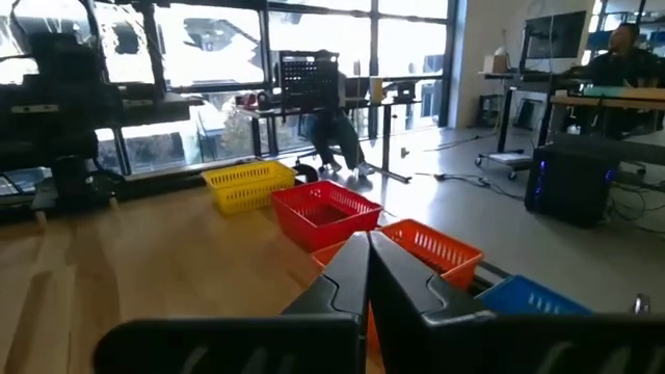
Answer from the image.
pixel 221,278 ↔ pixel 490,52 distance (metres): 6.2
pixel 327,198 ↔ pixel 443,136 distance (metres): 4.8
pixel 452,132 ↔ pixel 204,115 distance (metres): 3.7
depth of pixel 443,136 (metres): 5.1
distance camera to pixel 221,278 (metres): 0.4
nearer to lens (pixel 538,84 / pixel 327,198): pixel 327,198
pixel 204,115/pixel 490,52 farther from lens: pixel 490,52
